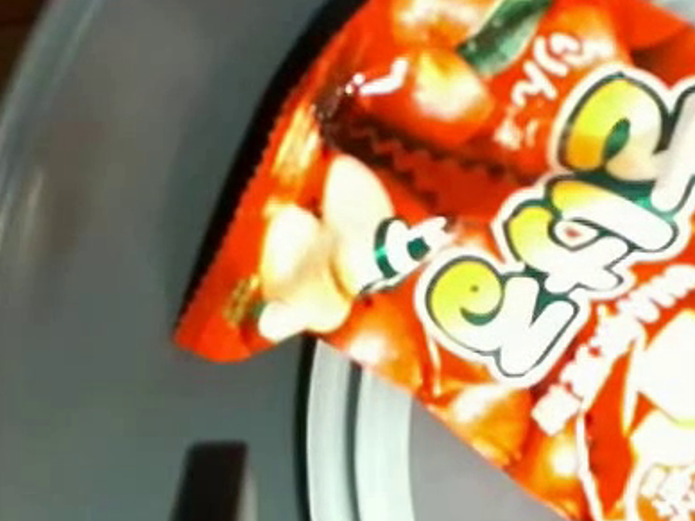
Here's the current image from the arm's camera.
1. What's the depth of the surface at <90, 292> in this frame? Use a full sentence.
The z-distance from the camera to the surface at <90, 292> is 22 centimetres.
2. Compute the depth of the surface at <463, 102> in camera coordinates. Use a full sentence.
From where the picture was taken, the surface at <463, 102> is about 22 centimetres away.
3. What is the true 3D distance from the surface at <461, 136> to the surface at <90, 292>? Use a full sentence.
In the real scene, the surface at <461, 136> and the surface at <90, 292> are separated by 7 centimetres, point to point.
